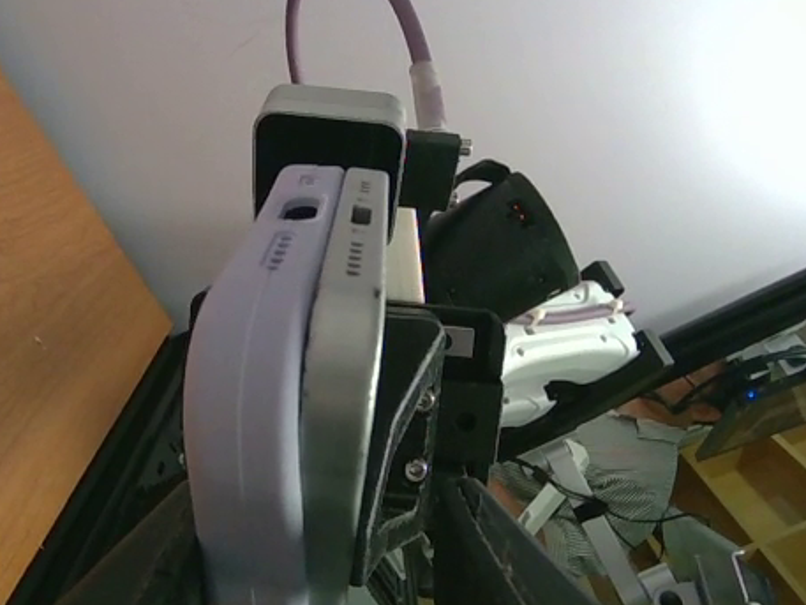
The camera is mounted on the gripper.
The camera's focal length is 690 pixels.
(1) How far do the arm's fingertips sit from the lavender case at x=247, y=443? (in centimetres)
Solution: That's about 2.5 cm.
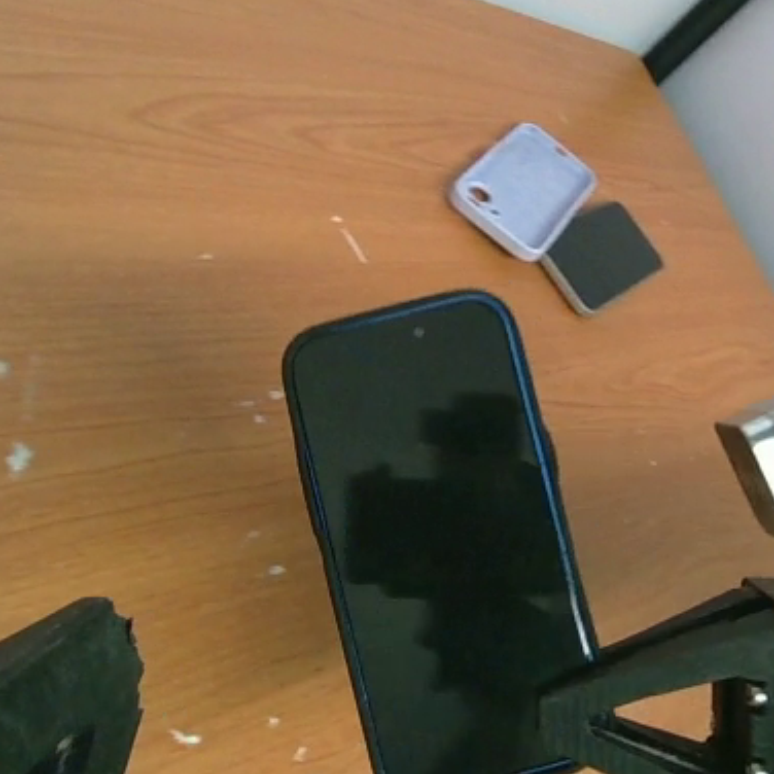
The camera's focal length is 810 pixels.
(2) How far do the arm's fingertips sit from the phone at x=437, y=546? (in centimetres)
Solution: That's about 15.6 cm.
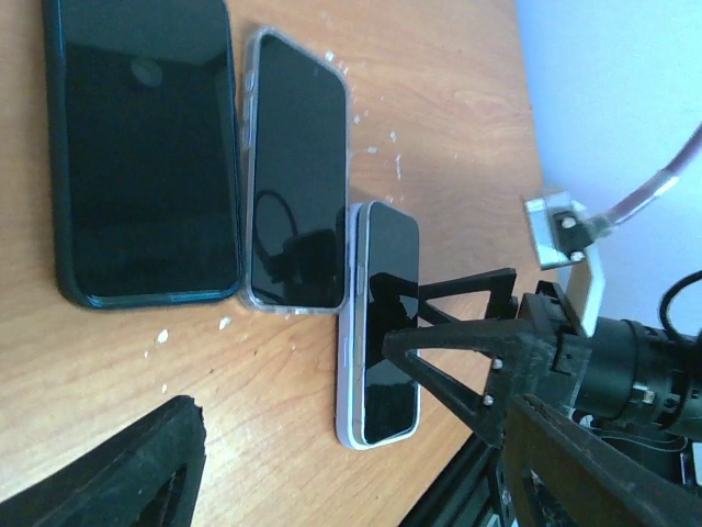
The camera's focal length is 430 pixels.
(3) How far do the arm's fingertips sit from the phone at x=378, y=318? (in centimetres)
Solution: That's about 17.2 cm.
